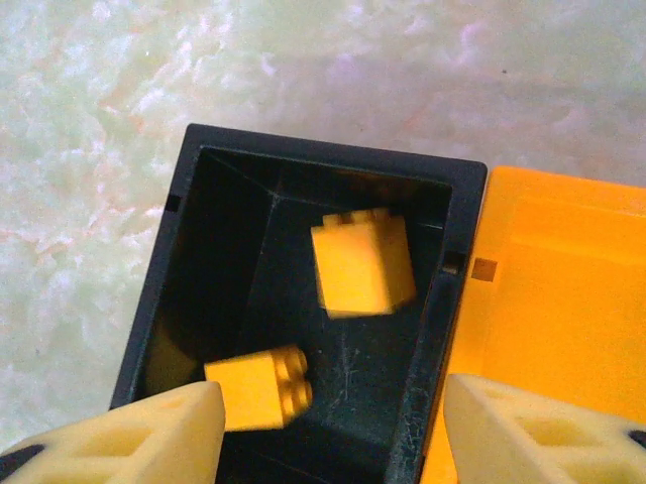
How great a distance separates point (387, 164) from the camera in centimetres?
13.9

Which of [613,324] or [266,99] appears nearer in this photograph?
[613,324]

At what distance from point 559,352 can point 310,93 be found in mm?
194

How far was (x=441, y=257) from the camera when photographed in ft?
0.43

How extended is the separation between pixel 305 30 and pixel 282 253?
0.14 meters

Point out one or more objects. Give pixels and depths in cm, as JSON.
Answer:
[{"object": "blurred yellow lego", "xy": [362, 264], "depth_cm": 17.2}, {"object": "black container", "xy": [163, 292], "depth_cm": 16.0}]

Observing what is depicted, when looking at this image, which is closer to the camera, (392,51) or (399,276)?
(399,276)

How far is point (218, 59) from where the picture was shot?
0.855 ft

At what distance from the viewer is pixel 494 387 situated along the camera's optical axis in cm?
8.2

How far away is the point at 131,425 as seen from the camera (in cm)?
7.1

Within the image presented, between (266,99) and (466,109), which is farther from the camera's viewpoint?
(266,99)

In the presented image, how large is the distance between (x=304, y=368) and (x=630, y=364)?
15.2 centimetres

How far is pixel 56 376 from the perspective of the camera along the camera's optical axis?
26.4 centimetres

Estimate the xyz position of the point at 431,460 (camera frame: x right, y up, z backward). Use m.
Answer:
(0.033, -0.068, -0.122)

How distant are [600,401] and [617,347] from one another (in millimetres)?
26

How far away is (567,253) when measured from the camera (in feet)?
0.59

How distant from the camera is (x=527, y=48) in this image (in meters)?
0.21

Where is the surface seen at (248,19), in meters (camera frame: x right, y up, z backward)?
(-0.051, 0.148, -0.259)
